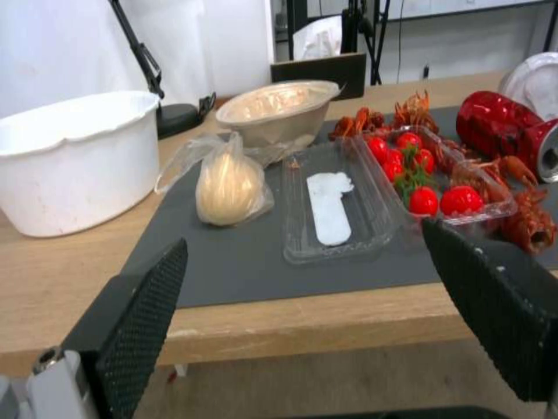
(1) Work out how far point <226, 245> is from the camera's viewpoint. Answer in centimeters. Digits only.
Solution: 30.0
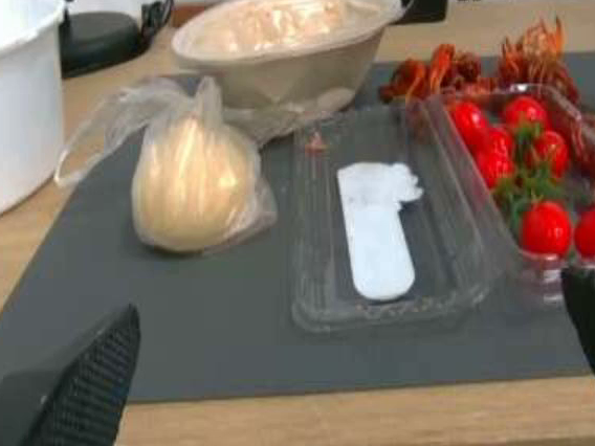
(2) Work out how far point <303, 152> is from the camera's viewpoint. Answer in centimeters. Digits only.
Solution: 40.0
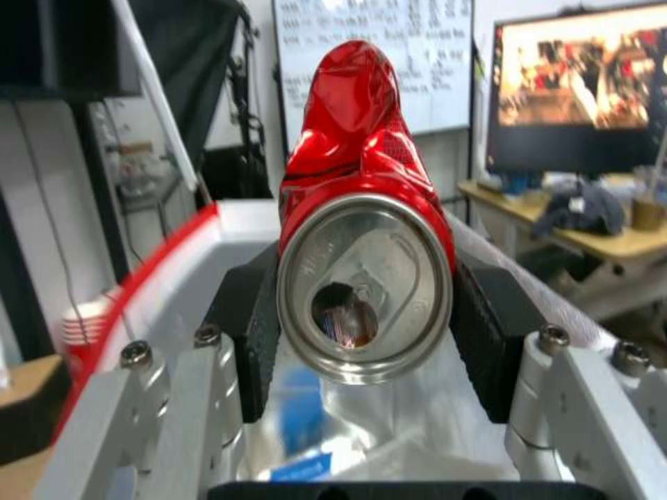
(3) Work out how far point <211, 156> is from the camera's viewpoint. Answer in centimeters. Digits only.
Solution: 246.6
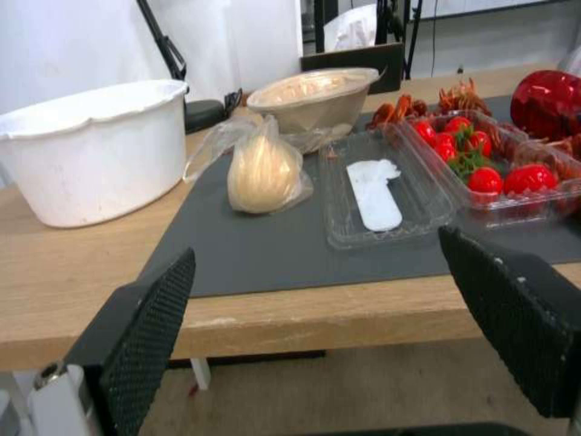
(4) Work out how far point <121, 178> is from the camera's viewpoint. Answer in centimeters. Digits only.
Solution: 33.3
